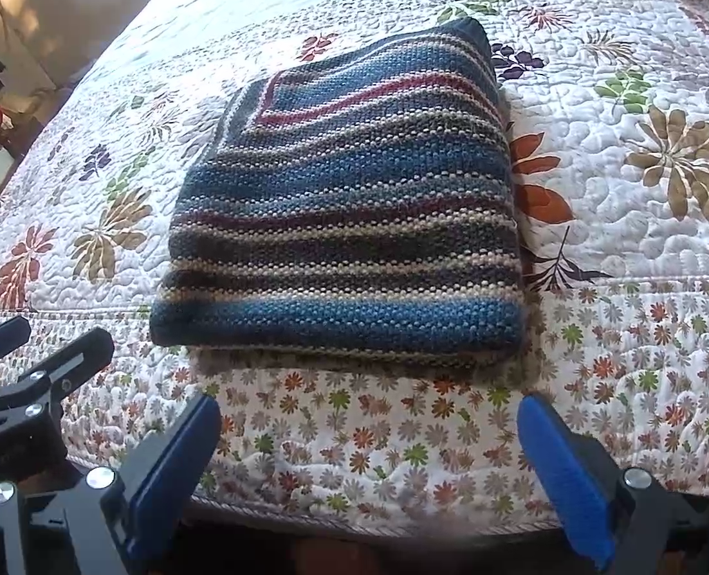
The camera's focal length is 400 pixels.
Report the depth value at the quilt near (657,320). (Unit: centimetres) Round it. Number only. 20
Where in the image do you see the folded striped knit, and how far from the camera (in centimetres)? (341,218), 24 cm
